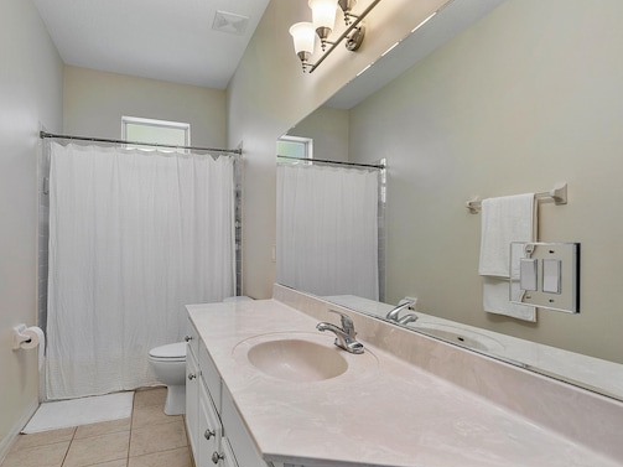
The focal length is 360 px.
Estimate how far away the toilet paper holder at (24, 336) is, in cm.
212.9
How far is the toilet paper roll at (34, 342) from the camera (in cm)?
216.0
